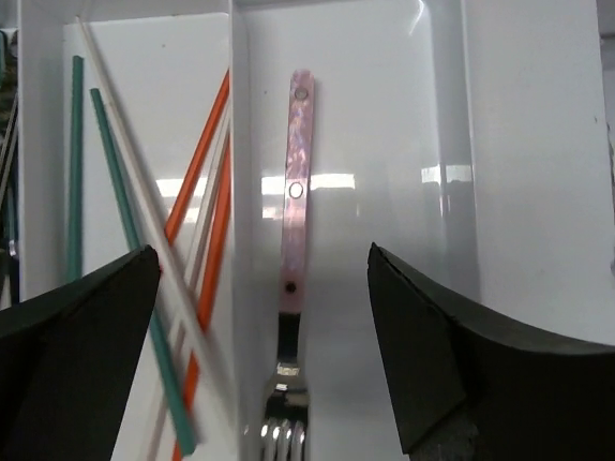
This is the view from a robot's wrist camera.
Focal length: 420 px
[request] my fingertips and the teal chopstick at (183, 428): how far apart?
[reply] About 117 mm straight-line.
[request] How far is the fork at (285, 422) laterally from where the fingertips are?
[reply] 9 mm to the right to line up with the fork at (285, 422).
